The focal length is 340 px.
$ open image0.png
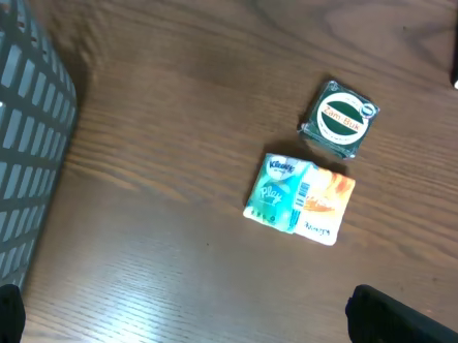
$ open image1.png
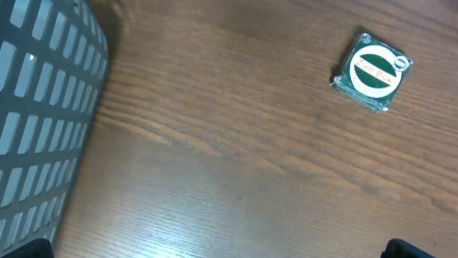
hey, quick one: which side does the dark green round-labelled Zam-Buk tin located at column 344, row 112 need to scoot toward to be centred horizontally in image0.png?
left
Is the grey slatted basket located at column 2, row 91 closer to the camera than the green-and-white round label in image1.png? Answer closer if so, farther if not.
closer
